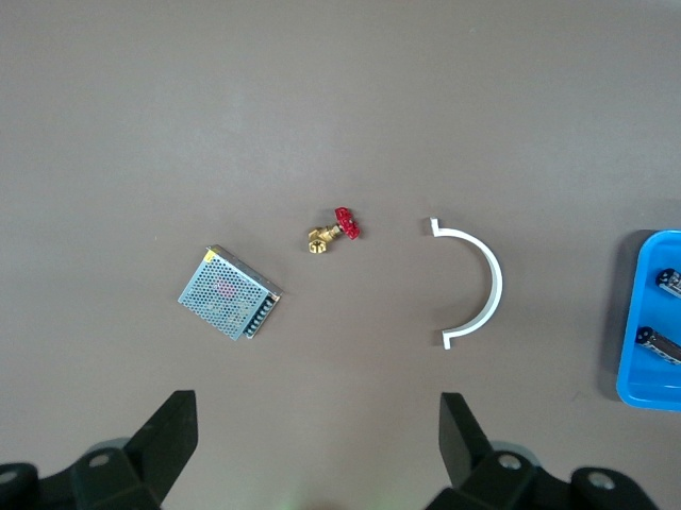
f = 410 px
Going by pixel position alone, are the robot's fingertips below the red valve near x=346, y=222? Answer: Yes.
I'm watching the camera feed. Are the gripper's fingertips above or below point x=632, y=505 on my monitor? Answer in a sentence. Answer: In the picture, the gripper's fingertips are above point x=632, y=505.
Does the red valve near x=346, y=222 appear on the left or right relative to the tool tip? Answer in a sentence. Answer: Compared with the jaws, the red valve near x=346, y=222 is off to the right.
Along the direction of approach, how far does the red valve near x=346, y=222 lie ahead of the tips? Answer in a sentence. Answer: Moving straight along its axis, the tool tip reaches the level of the red valve near x=346, y=222 after 423 mm.
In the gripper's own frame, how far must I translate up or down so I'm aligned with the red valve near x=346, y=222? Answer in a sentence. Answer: The gripper's vertical error to the red valve near x=346, y=222, expressed in its own frame, is 77 mm up.
